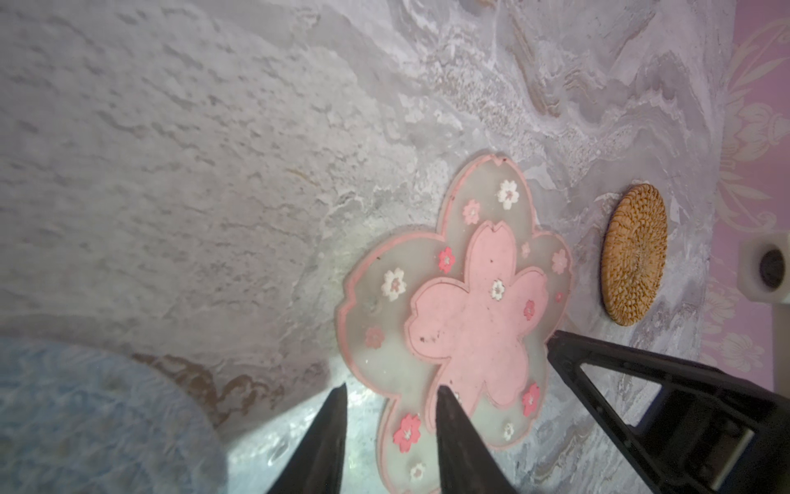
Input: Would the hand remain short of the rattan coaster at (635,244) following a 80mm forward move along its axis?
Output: yes
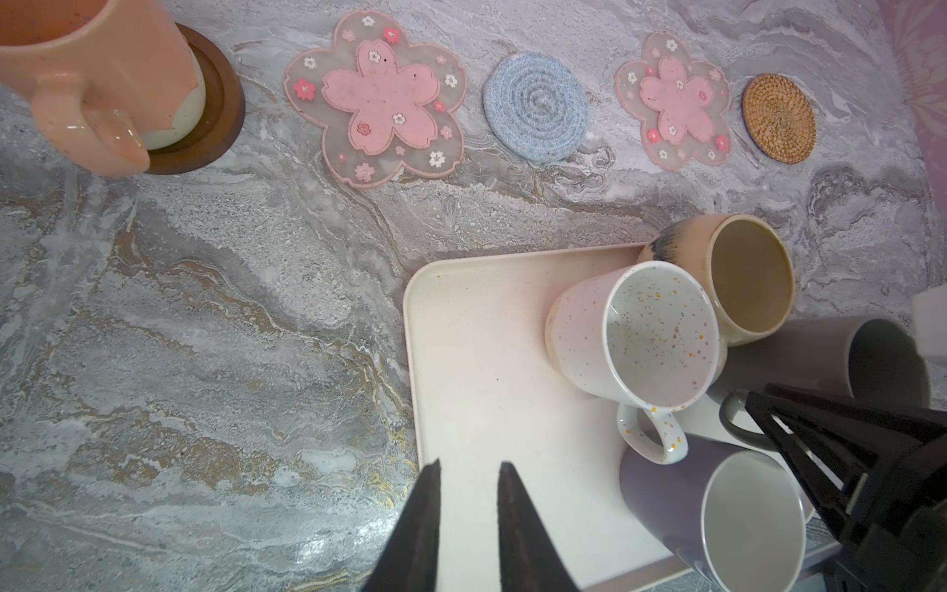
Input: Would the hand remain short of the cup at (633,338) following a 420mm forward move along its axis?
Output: no
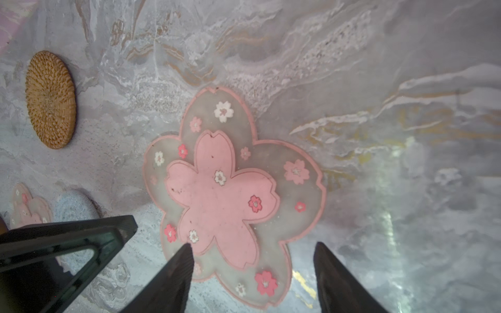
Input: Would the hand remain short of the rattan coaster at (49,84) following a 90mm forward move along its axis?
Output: yes
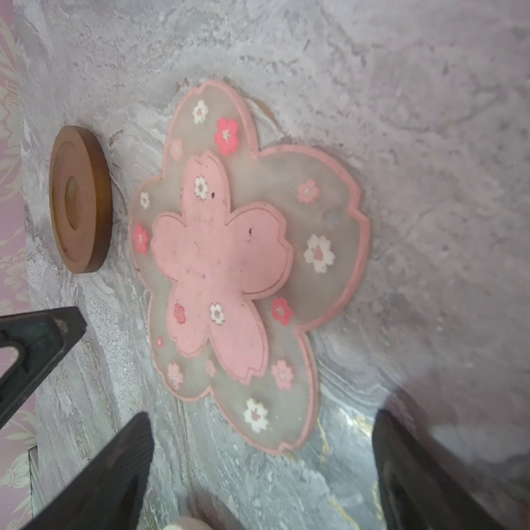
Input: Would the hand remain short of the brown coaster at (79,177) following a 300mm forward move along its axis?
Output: no
